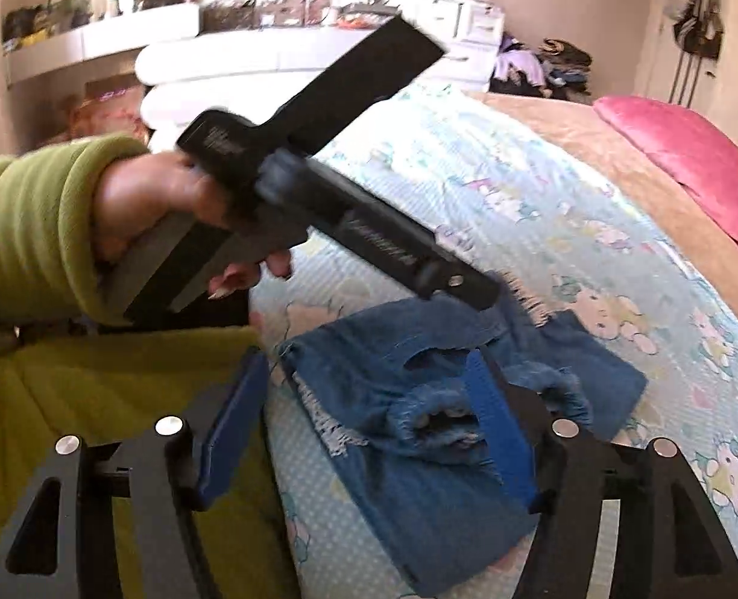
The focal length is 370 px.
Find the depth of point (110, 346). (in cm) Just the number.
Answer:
24.6
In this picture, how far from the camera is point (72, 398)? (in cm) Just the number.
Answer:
20.5
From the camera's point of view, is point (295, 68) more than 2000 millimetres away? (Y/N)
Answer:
N
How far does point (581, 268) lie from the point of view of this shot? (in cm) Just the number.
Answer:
42.7
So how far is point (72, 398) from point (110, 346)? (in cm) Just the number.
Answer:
5.6
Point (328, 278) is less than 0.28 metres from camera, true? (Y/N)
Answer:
N
